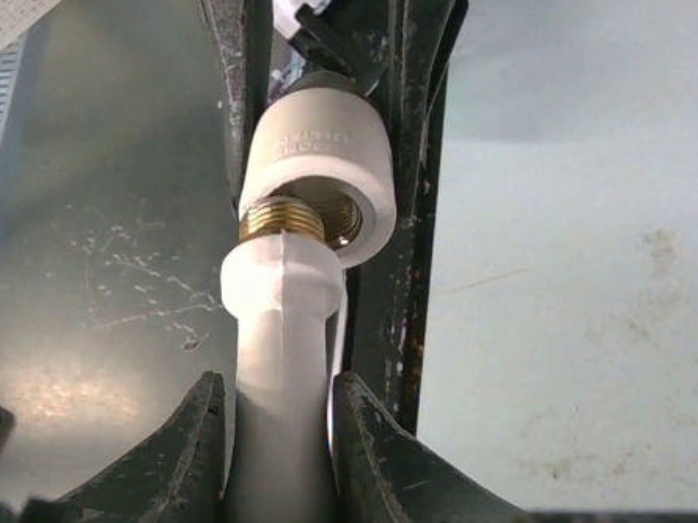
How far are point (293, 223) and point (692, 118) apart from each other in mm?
485

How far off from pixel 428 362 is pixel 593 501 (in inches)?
5.91

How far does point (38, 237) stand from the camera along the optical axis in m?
0.667

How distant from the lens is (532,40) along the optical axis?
592 mm

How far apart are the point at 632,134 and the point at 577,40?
0.096m

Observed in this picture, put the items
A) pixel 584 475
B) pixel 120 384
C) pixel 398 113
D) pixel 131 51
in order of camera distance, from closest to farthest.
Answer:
pixel 398 113 → pixel 584 475 → pixel 120 384 → pixel 131 51

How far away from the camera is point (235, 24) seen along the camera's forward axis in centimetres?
16.4

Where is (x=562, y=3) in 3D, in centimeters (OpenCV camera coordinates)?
(17.5, -21.4, 59.5)

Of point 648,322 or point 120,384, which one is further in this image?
point 120,384

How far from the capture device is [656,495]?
0.464m

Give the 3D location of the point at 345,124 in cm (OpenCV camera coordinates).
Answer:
(-0.1, -3.2, 16.0)

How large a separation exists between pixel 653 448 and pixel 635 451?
0.036 feet

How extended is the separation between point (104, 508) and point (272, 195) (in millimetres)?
89

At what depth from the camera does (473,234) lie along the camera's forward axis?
1.815 ft

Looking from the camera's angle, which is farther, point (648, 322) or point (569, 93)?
point (569, 93)

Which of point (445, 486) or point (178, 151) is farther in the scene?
point (178, 151)

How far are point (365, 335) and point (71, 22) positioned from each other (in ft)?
1.640

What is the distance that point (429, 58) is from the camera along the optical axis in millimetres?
167

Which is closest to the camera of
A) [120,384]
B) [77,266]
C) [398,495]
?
[398,495]

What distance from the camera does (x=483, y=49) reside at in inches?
23.69

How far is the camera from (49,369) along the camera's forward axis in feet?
2.014

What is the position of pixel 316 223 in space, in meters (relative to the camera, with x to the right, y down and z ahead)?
(-0.007, -0.008, 0.148)

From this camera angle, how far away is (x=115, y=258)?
63.3 centimetres
